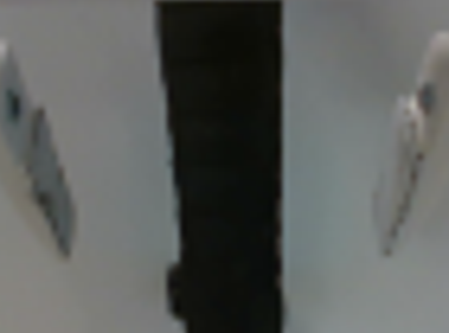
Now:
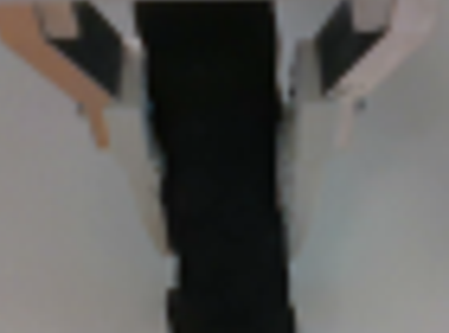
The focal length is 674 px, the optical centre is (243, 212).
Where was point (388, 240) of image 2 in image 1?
[353, 231]
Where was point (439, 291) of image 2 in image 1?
[398, 280]
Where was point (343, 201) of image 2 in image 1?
[313, 194]
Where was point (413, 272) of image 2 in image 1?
[375, 262]
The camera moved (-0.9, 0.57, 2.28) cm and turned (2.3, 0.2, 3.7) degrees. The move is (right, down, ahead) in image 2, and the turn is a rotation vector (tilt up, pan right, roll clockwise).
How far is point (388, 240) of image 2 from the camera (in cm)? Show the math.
In image 1: (353, 231)
Lens distortion: small
With the camera's turn undone = (353, 231) rotated by (-2.3, -0.2, -3.7) degrees = (353, 251)
Shift in x = 353 − 388 = -35 px
Pixels from centre = 353 − 243 = 110 px
Depth = (focal length × move right − pixels from centre × move ahead) ÷ shift = (674 × (-0.9) − 110 × 2.28) ÷ (-35) = (-606.6 − 250.8) ÷ (-35) = -857.4 ÷ (-35) = 24.5 cm
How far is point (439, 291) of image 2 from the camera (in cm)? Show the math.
In image 1: (398, 280)
Lens distortion: small
With the camera's turn undone = (398, 280) rotated by (-2.3, -0.2, -3.7) degrees = (401, 297)
Shift in x = 401 − 439 = -38 px
Pixels from centre = 401 − 243 = 158 px
Depth = (focal length × move right − pixels from centre × move ahead) ÷ shift = (674 × (-0.9) − 158 × 2.28) ÷ (-38) = (-606.6 − 360.24) ÷ (-38) = -966.84 ÷ (-38) = 25.4 cm
